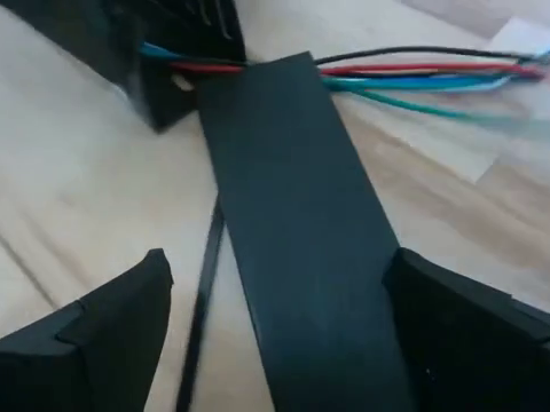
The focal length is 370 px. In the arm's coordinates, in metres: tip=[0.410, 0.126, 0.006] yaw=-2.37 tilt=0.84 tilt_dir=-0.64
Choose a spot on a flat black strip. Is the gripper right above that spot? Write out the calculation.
Flat black strip: at (296, 218)
Where the gripper would land: (290, 273)
Error right in the picture ≈ 0.003 m
Error up in the picture ≈ 0.018 m
Picture right, in the arm's axes = (cos(yaw), sin(yaw)) = (cos(-2.37), sin(-2.37)) = (-0.717, -0.697)
Picture up, in the arm's axes = (-sin(yaw), cos(yaw)) = (0.697, -0.717)
Move = error right · picture right + error up · picture up = 0.003 · (-0.717, -0.697) + 0.018 · (0.697, -0.717) = (0.010, -0.015) m
Target = tip + move = (0.410, 0.126) + (0.010, -0.015) = (0.420, 0.111) m
Length of the move = √(0.010² + (-0.015)²) = 0.018 m
Lined up (within 0.02 m)? 0.018 < 0.02, so yes
